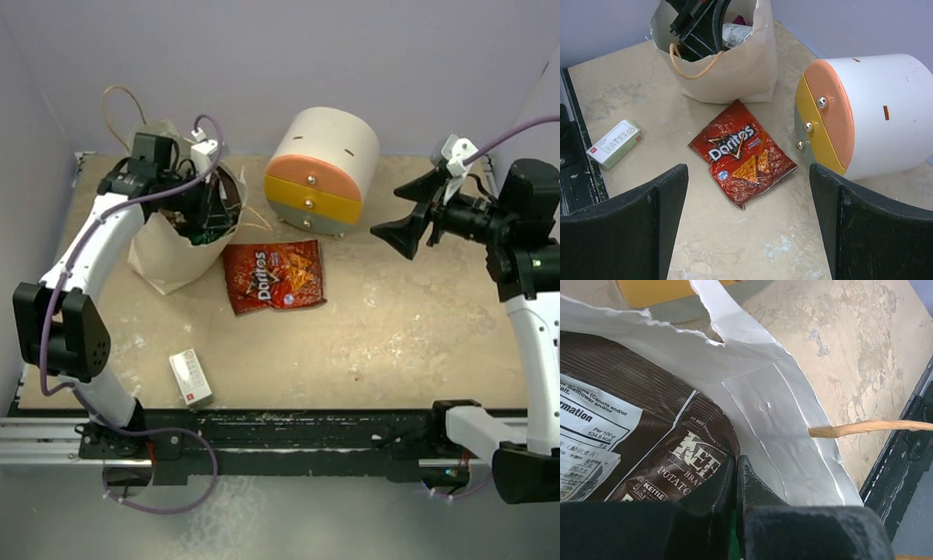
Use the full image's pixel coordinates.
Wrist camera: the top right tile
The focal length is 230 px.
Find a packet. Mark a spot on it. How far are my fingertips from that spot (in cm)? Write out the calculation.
Where the fingertips would meet: pixel (748, 167), depth ~ 15.0 cm
Packet: pixel (748, 193), depth ~ 49.8 cm
Forward = object depth - fingertip depth = 49.8 - 15.0 = 34.8 cm
Right of the fingertips ~ -0.4 cm
Down from the fingertips ~ 9.3 cm
Distance = sqrt(forward**2 + right**2 + down**2) = sqrt(34.8**2 + (-0.4)**2 + 9.3**2) = 36.0 cm
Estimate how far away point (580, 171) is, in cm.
53.3
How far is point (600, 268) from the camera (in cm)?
6.7
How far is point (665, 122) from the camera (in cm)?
60.9
